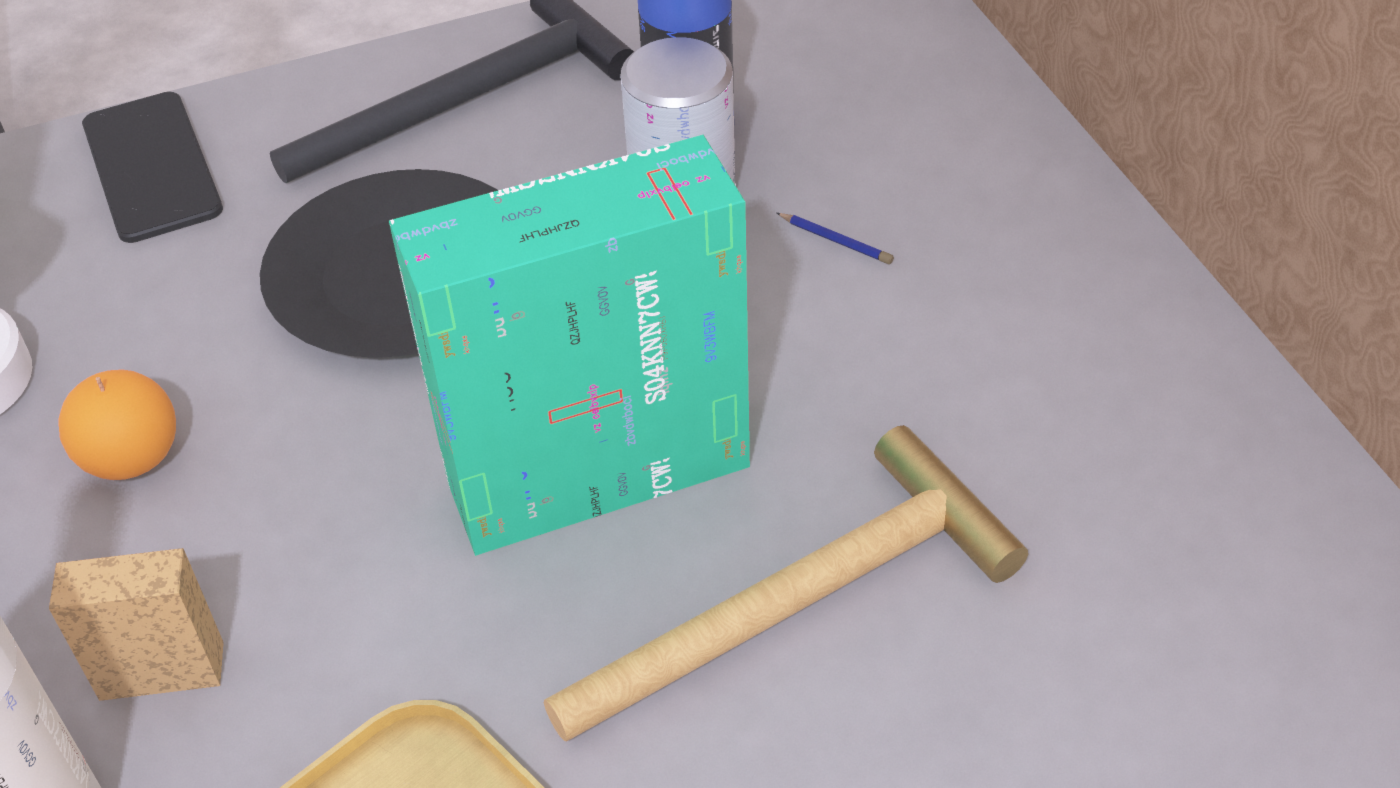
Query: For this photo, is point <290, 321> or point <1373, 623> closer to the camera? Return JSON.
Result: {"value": "point <1373, 623>"}
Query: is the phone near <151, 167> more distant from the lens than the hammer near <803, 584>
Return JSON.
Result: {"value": true}
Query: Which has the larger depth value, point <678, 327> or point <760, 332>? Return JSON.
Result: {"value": "point <760, 332>"}
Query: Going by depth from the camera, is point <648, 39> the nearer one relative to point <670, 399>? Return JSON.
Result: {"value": false}
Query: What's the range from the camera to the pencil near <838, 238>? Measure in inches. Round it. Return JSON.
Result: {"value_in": 45}
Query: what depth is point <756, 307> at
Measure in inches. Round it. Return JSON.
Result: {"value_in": 44}
